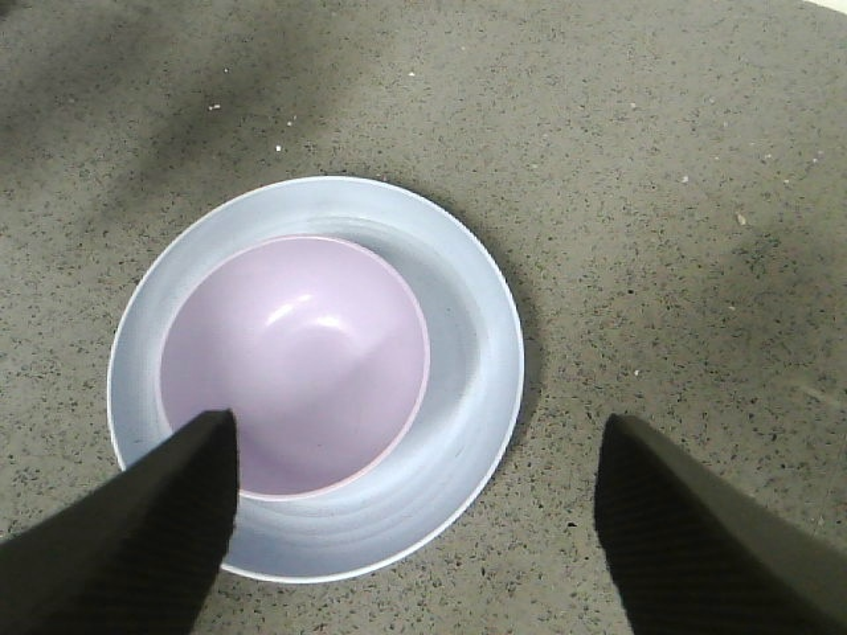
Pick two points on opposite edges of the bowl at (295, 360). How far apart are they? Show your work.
True span ~ 13.3 cm
Edge pixels: (205, 277), (391, 449)
Span in pixels = sqrt((391 - 205)**2 + (449 - 277)**2) = 253 px
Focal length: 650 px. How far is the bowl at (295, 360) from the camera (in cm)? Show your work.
Depth = focal length * true span / span in pixels = 650 * 13.3 / 253 = 34.2 cm
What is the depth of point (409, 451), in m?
0.35
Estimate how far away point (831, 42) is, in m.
0.46
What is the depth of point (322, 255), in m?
0.35
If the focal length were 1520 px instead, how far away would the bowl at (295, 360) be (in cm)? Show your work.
Depth = focal length * true span / span in pixels = 1520 * 13.3 / 253 = 79.9 cm
